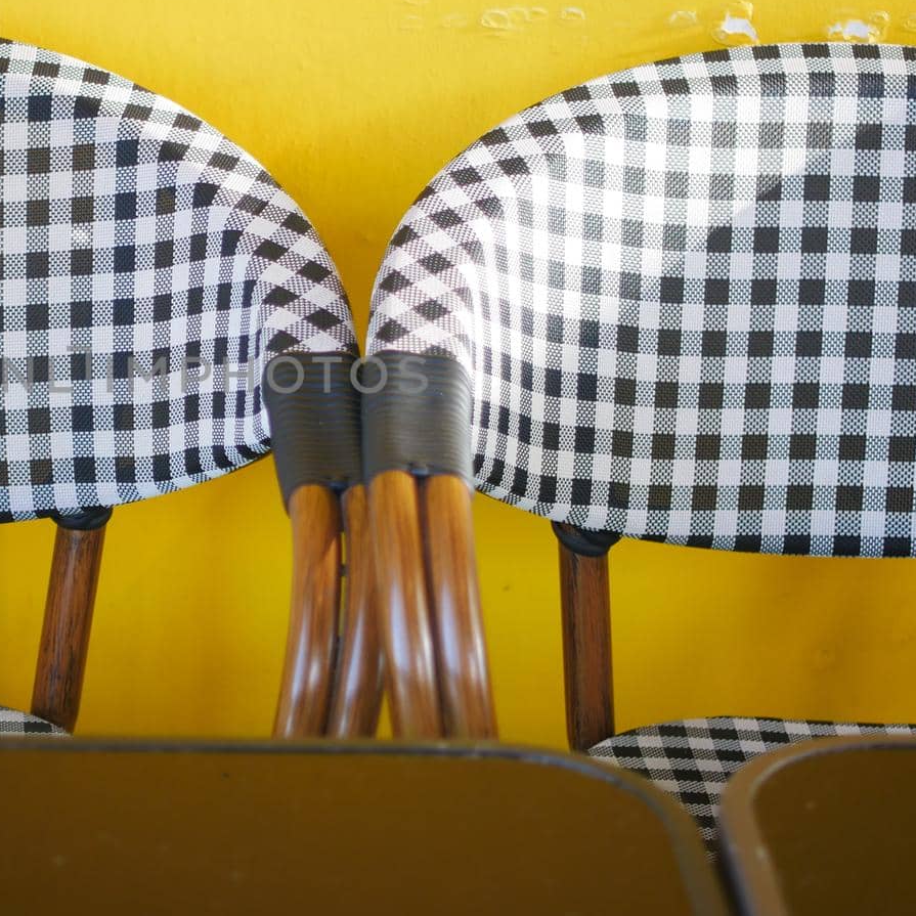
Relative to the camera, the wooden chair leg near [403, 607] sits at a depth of 84 centimeters.
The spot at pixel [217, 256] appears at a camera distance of 112 centimeters.
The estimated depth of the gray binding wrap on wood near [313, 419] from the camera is 96 centimeters.
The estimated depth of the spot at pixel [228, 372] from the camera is 112 centimeters.
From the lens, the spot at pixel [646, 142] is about 113 centimeters away.
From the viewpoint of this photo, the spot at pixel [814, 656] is 137 centimeters away.
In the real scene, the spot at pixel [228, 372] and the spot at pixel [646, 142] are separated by 28 centimeters, point to point.
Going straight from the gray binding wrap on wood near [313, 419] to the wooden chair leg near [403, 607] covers 15 centimeters.
